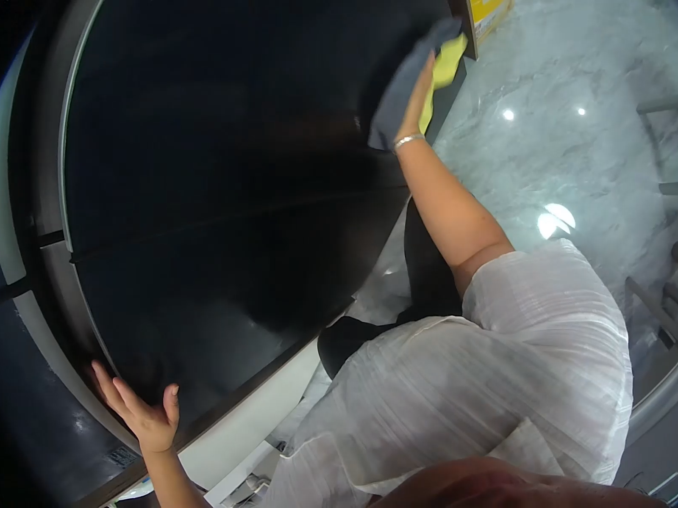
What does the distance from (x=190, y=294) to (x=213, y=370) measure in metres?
0.577

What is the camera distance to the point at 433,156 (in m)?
0.346

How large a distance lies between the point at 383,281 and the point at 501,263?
0.683 metres

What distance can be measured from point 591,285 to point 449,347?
152 mm

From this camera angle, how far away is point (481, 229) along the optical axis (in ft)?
1.040

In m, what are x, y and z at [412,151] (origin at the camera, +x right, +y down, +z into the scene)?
(0.107, -0.153, 0.356)

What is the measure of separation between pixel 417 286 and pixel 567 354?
1.340 feet

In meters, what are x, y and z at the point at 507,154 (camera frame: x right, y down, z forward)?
(0.490, -0.297, 0.614)

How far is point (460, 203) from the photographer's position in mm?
323

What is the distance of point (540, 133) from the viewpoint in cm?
53.3

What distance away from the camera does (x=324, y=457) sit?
7.85 inches

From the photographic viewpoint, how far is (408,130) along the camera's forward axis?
0.348 meters

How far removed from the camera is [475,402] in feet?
0.492

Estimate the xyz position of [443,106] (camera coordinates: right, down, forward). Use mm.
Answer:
(295, -437, 632)

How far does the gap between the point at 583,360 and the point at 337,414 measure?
8.97 inches

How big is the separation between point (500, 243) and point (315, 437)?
0.332 meters

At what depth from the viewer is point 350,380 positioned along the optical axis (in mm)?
268

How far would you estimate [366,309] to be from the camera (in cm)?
100.8
